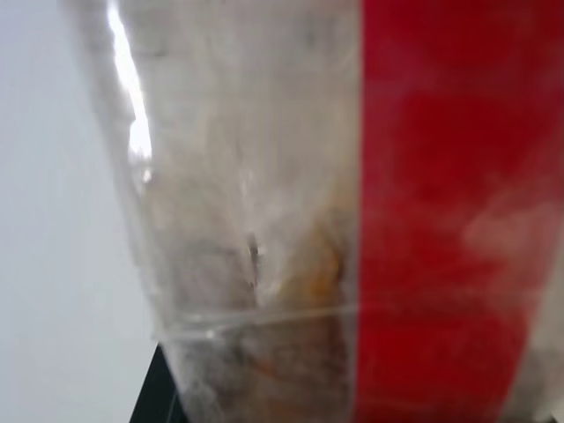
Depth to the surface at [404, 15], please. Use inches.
4.9 in

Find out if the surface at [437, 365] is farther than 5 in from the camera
no

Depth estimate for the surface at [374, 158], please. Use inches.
4.9 in

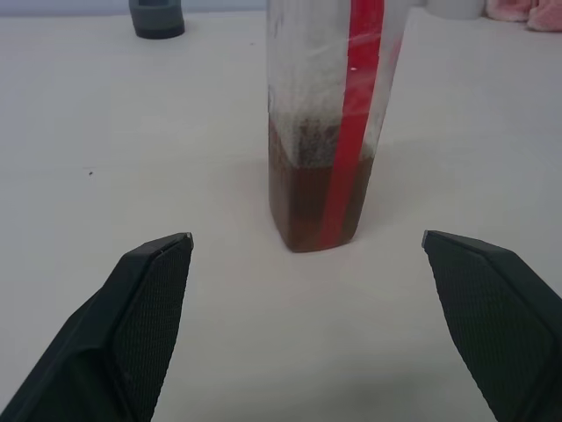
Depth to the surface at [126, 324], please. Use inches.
2.4 in

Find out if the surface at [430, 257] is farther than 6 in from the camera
no

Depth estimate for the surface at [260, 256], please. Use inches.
7.4 in

